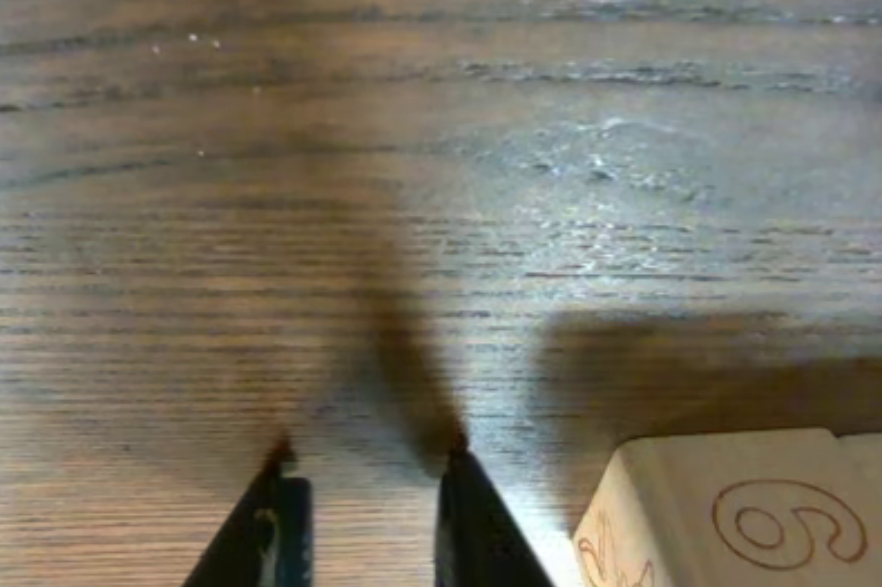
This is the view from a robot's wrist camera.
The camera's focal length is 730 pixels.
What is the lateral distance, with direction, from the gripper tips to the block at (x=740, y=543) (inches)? right 2 inches
